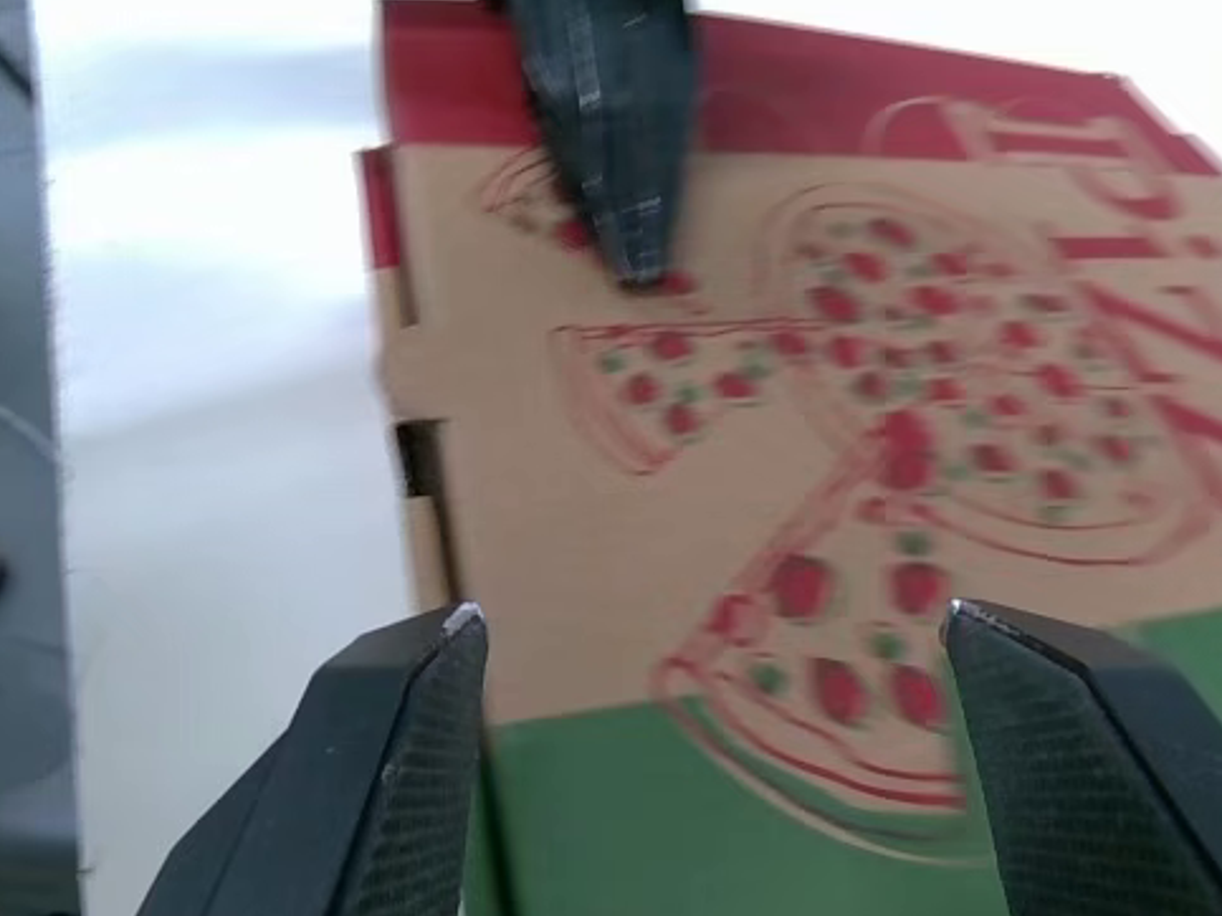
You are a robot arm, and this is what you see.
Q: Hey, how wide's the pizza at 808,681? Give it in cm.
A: 4.1 cm.
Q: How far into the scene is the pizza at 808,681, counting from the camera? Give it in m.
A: 0.146 m.
